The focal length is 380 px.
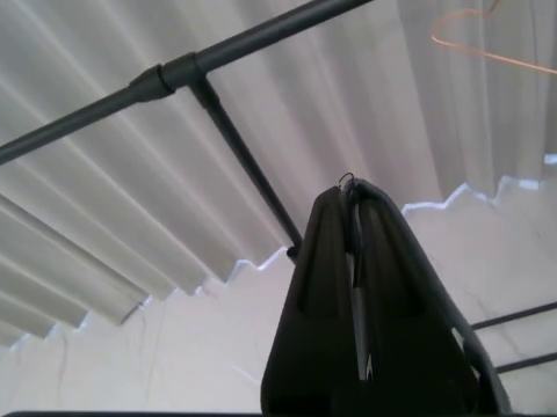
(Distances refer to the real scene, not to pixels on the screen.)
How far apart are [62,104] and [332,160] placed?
2.753ft

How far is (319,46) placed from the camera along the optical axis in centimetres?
103.6

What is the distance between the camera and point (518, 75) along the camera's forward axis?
1.088 m

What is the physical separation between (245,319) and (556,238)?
119.5cm

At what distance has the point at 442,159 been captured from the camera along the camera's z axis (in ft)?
4.395

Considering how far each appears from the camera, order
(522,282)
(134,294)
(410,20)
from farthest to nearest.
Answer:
(134,294)
(522,282)
(410,20)

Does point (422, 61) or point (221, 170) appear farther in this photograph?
point (221, 170)

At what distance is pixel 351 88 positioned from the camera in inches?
44.65

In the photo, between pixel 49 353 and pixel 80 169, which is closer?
pixel 80 169

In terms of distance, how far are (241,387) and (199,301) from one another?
1.527 feet

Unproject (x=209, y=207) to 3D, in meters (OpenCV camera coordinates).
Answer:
(-0.256, -0.001, 1.460)

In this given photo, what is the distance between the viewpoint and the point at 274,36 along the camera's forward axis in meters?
0.363

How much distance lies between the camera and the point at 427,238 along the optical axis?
142.6 cm

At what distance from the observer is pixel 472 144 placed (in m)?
1.283

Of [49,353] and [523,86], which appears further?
[49,353]

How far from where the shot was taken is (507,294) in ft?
3.843

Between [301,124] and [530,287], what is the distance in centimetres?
91.9

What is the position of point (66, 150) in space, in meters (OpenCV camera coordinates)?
(-0.649, -0.180, 1.223)

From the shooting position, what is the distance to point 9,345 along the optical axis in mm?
2062

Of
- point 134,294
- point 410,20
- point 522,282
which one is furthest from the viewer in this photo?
point 134,294

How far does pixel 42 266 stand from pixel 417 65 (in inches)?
61.80

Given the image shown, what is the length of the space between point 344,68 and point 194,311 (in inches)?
46.90

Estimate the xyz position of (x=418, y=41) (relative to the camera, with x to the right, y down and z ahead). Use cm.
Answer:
(39.2, -47.0, 102.6)
